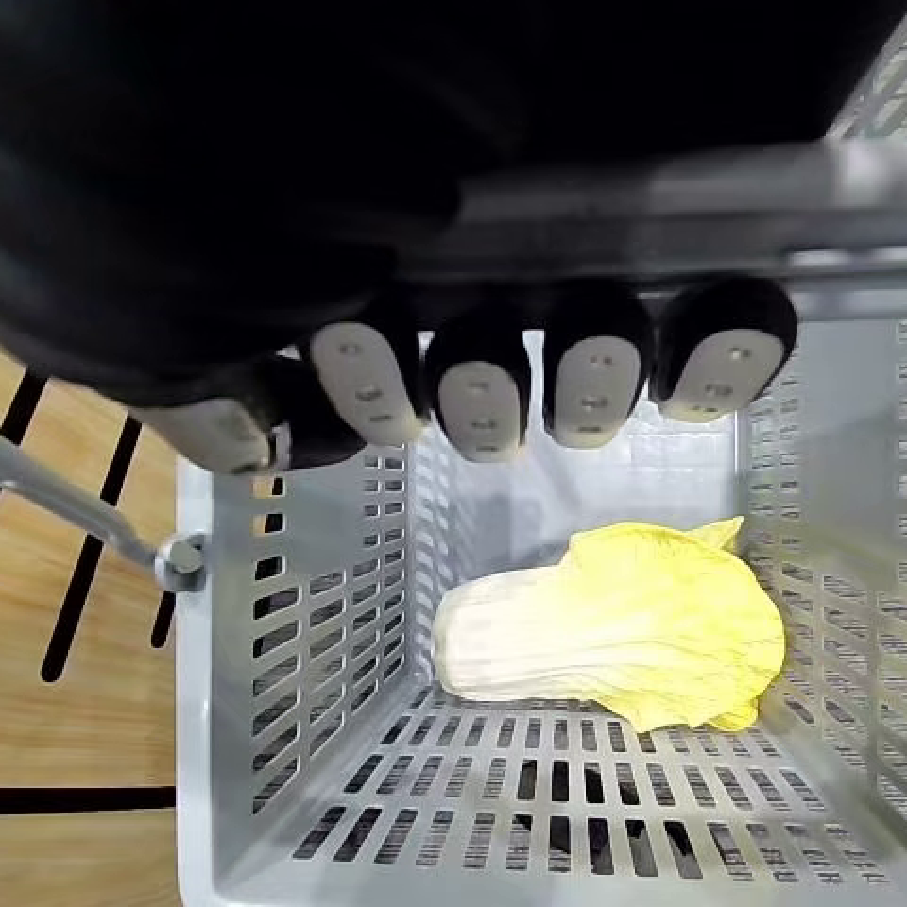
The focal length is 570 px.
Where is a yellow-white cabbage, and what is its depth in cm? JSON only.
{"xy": [622, 633], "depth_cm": 33.2}
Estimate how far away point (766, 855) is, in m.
0.212
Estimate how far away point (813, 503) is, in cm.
28.7
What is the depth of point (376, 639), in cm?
32.6
